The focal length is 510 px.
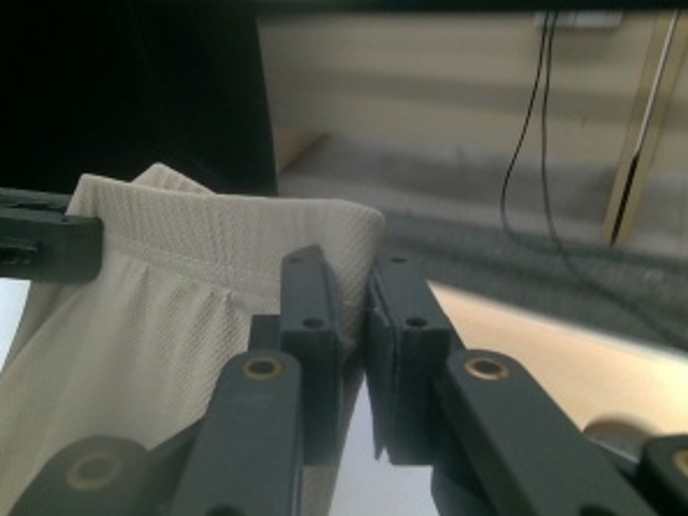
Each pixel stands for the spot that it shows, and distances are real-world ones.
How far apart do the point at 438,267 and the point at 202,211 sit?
1356mm

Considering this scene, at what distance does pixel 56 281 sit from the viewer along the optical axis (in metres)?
0.158

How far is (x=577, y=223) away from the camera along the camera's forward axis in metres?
1.557

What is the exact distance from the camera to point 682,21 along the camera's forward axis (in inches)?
43.62

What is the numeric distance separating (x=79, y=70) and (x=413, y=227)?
41.12 inches

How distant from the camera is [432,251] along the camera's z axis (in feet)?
5.024

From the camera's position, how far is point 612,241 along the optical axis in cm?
146.9

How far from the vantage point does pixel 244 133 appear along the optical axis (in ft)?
4.200

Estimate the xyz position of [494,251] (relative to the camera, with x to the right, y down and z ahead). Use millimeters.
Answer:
(430, -20, 1500)

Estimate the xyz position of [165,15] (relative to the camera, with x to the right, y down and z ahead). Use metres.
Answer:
(-0.369, -0.504, 1.008)

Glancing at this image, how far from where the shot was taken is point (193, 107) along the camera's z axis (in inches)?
44.94

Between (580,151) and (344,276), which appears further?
(580,151)

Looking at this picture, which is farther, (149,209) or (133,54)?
(133,54)

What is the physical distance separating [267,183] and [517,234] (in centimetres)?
75.4

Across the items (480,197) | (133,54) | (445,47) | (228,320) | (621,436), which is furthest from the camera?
(480,197)

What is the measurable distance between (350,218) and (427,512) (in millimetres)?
224

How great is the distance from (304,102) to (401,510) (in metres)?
1.487

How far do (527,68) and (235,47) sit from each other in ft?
2.340

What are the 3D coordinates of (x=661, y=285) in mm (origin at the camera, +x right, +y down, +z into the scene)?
(791, 70, 1334)

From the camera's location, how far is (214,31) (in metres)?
1.099

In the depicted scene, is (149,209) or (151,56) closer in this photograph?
(149,209)

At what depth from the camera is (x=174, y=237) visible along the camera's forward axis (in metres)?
0.152

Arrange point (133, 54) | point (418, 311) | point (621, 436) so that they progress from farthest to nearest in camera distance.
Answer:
point (133, 54), point (621, 436), point (418, 311)
